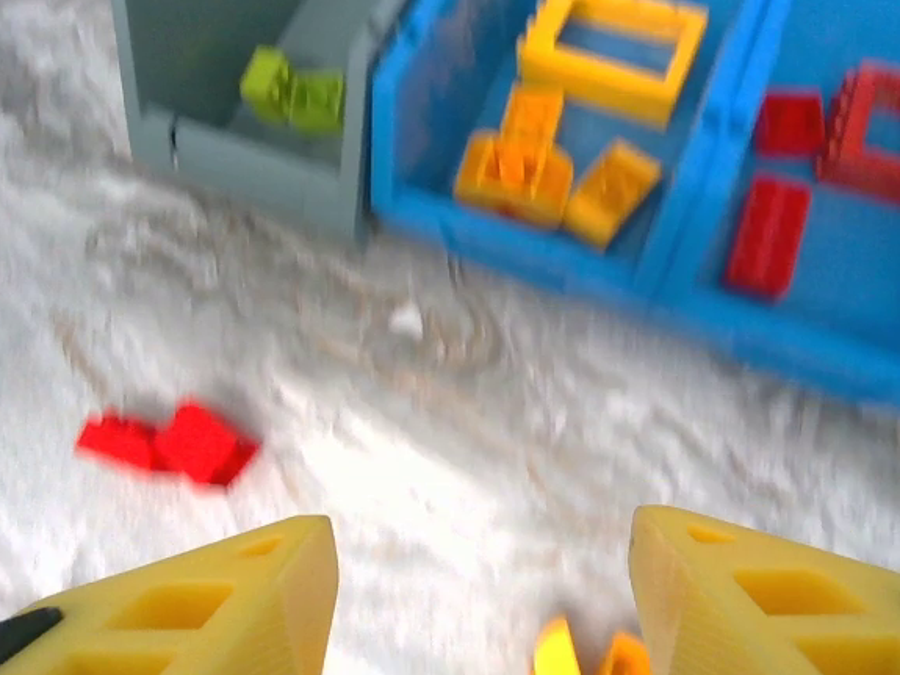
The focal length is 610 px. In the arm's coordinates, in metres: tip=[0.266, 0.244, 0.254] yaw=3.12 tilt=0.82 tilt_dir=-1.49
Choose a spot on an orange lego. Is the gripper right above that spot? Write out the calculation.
Orange lego: pixel (619, 182)
Where the gripper would land: (533, 545)
Offset right in the picture ≈ 0.059 m
Offset up in the picture ≈ 0.190 m
Picture right, in the arm's axes = (cos(yaw), sin(yaw)) = (cos(3.12), sin(3.12)) = (-1.000, 0.022)
Picture up, in the arm's axes = (-sin(yaw), cos(yaw)) = (-0.022, -1.000)
Move = offset right · picture right + offset up · picture up = 0.059 · (-1.000, 0.022) + 0.190 · (-0.022, -1.000) = (-0.063, -0.189) m
New position = tip + move = (0.266, 0.244) + (-0.063, -0.189) = (0.203, 0.055) m
Distance to move = √((-0.063)² + (-0.189)²) = 0.199 m
Lined up (within 0.02 m)? 0.199 ≥ 0.02, so no
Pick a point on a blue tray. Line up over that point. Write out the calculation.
Blue tray: pixel (445, 75)
Where the gripper would land: (533, 545)
Offset right in the picture ≈ -0.032 m
Offset up in the picture ≈ 0.232 m
Picture right, in the arm's axes = (cos(yaw), sin(yaw)) = (cos(3.12), sin(3.12)) = (-1.000, 0.022)
Picture up, in the arm's axes = (-sin(yaw), cos(yaw)) = (-0.022, -1.000)
Move = offset right · picture right + offset up · picture up = -0.032 · (-1.000, 0.022) + 0.232 · (-0.022, -1.000) = (0.027, -0.233) m
New position = tip + move = (0.266, 0.244) + (0.027, -0.233) = (0.293, 0.011) m
Distance to move = √(0.027² + (-0.233)²) = 0.235 m
Lined up to begin with (within 0.02 m)? 0.235 ≥ 0.02, so no
